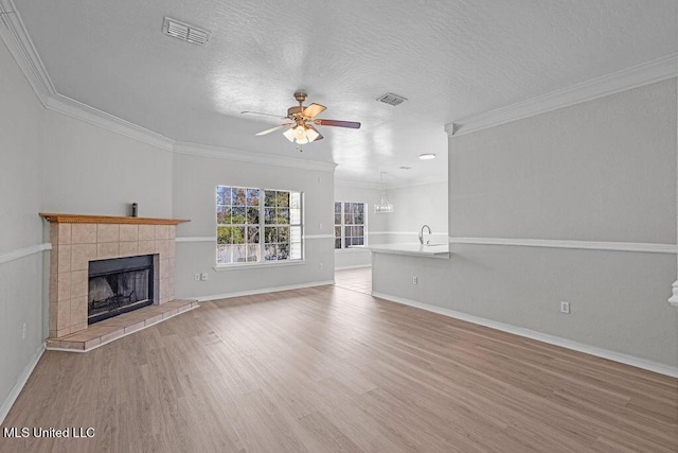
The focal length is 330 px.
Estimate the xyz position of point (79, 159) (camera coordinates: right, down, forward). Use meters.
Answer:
(-3.04, -0.78, 3.82)

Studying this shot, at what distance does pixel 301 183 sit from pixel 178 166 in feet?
7.63

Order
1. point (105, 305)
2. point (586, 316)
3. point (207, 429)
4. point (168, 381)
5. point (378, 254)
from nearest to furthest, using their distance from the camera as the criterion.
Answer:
point (207, 429), point (168, 381), point (586, 316), point (105, 305), point (378, 254)

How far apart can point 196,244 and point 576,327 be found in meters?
5.42

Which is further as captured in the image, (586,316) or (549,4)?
(586,316)

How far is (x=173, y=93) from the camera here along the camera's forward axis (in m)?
3.43

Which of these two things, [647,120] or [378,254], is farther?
[378,254]

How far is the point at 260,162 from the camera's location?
6227 millimetres

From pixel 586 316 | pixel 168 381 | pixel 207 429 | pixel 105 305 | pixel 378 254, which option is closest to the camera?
pixel 207 429

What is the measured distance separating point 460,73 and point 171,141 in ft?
14.4

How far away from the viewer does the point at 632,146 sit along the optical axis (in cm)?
298

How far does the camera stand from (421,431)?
2025mm

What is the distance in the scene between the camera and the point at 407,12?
215 cm

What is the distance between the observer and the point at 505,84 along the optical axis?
3236 millimetres

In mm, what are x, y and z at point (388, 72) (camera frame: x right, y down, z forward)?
(449, -1400, 2971)

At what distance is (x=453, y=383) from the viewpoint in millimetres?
2621

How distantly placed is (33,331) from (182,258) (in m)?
2.47

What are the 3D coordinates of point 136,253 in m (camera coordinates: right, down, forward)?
(-2.80, 0.37, 4.50)

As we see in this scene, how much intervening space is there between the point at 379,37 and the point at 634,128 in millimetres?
2511

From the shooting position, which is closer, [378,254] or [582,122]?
[582,122]

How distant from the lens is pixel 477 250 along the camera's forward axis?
167 inches

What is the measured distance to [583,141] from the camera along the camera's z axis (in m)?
3.30

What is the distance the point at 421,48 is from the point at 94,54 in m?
2.64
